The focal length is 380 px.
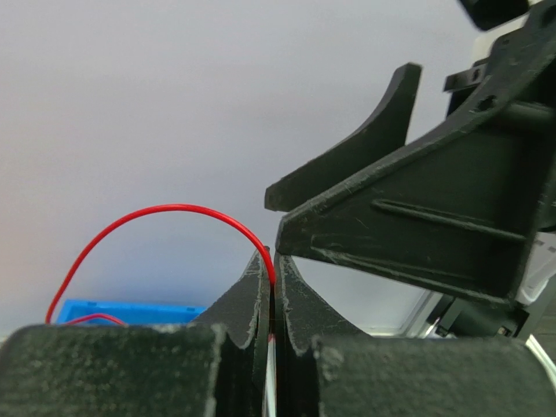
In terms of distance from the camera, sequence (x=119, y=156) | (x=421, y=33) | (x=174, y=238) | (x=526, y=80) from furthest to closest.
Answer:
(x=174, y=238)
(x=119, y=156)
(x=421, y=33)
(x=526, y=80)

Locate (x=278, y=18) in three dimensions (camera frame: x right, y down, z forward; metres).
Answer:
(0.000, -0.192, 0.380)

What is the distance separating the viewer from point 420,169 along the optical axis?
127mm

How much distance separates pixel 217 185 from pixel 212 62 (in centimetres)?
15.4

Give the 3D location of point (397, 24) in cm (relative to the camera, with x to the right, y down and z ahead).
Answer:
(12.8, -19.6, 40.2)

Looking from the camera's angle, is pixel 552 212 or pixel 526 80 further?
pixel 552 212

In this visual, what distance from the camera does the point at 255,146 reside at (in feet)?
1.508

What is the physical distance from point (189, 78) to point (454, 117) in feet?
1.092

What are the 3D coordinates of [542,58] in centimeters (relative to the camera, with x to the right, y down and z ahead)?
(7.8, -4.4, 11.1)

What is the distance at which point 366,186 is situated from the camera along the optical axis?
0.418 ft

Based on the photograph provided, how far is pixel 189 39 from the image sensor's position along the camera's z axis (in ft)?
1.245

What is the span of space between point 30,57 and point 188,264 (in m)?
0.325

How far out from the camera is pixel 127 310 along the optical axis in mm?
524

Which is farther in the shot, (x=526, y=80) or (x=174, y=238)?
(x=174, y=238)

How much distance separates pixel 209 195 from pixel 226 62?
171 mm

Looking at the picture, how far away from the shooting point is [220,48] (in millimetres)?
389

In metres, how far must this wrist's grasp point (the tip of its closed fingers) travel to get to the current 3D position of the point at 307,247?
0.023

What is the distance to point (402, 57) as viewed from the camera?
0.422 meters

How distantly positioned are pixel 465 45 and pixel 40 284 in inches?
25.62

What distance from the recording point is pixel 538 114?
0.118 metres

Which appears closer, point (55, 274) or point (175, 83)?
point (175, 83)

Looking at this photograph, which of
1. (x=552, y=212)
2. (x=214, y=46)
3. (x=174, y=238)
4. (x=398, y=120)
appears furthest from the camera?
(x=174, y=238)

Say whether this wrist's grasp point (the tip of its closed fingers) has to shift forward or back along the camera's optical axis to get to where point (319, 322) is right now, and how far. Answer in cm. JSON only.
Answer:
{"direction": "back", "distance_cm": 7.0}

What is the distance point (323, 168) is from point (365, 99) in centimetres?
25.9

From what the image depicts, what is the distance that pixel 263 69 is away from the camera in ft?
1.336

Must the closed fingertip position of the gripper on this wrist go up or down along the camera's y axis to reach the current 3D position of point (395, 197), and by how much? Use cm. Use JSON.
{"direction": "up", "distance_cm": 2.4}

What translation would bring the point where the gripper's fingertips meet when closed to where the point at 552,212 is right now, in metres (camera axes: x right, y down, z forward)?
(0.122, -0.019, 0.015)
